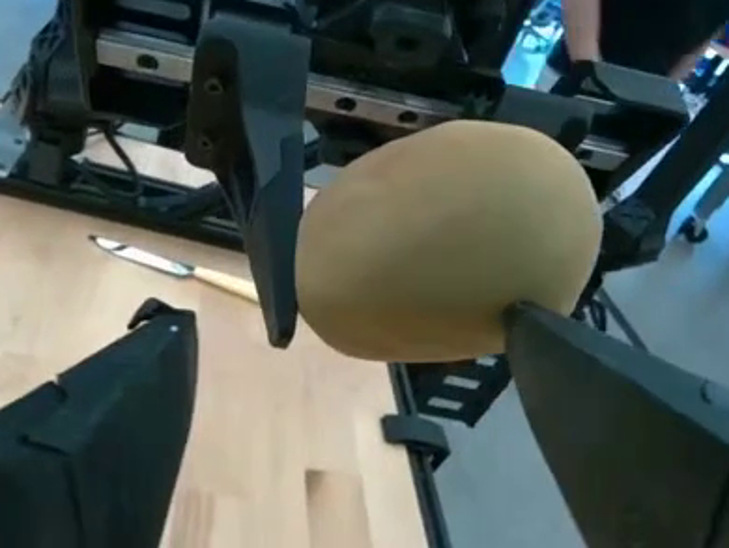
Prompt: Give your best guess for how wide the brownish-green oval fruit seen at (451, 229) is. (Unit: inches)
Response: 2.1

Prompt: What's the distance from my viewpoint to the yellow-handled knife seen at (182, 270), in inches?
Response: 23.3

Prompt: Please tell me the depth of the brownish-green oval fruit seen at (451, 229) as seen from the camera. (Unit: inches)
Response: 4.1

